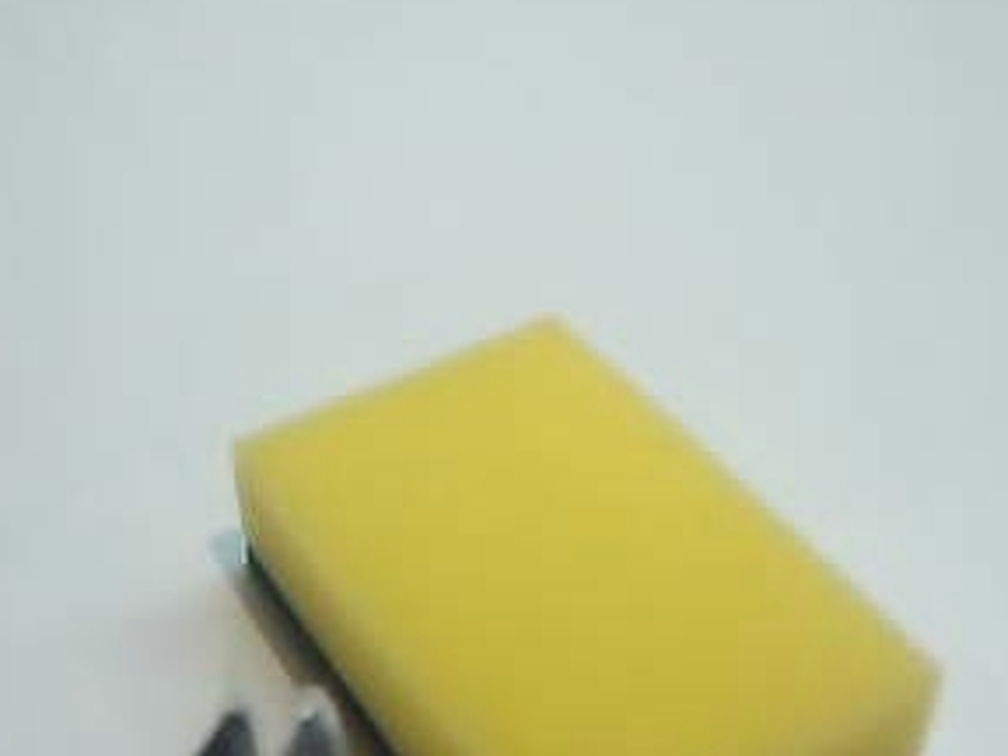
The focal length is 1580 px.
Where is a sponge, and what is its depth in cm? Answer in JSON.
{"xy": [649, 705], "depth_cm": 23.7}
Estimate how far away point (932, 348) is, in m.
0.357
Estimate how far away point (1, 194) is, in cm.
40.5
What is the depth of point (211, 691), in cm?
27.6
